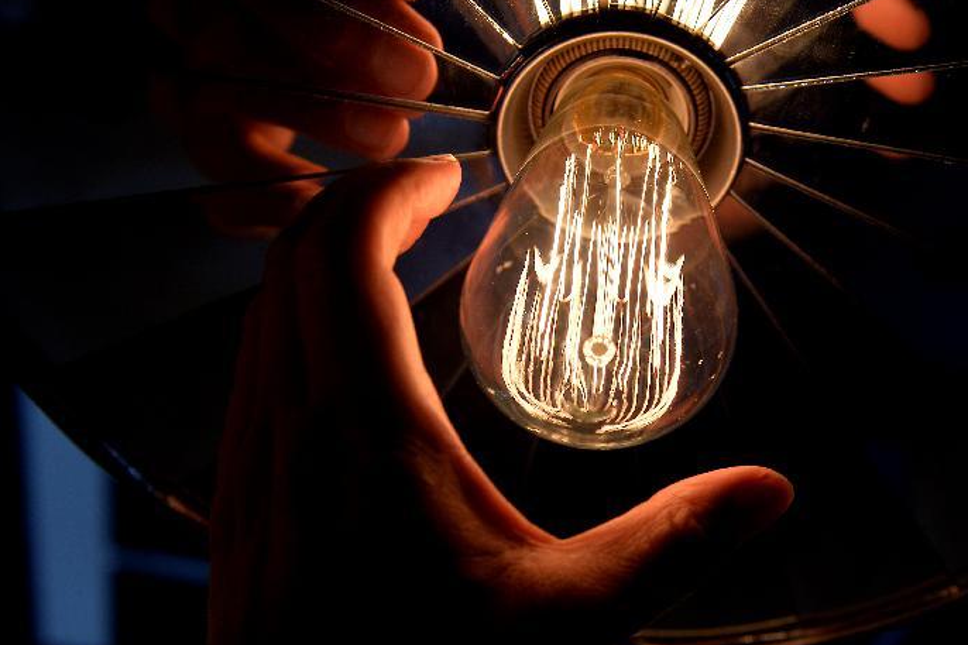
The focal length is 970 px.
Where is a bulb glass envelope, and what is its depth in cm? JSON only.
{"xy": [601, 275], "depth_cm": 23.7}
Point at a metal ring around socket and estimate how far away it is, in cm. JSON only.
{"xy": [648, 51], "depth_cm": 24.4}
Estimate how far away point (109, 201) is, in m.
0.232
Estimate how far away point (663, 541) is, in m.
0.206
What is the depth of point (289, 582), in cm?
20.2
